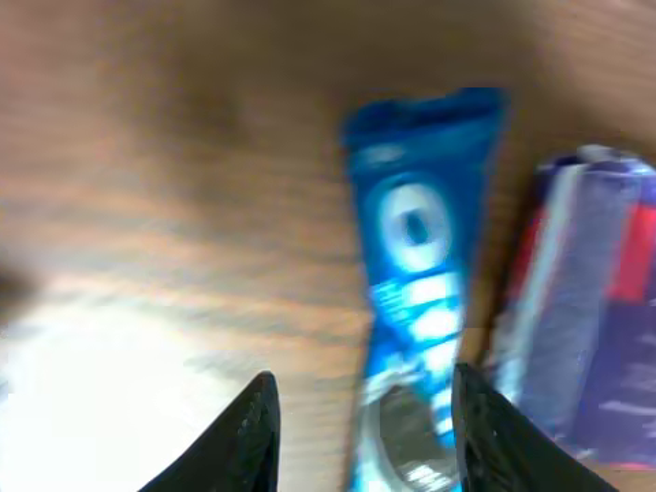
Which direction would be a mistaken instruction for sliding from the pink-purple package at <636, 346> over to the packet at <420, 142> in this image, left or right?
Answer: right
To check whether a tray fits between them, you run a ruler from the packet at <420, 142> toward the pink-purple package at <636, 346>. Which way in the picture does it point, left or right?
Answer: right
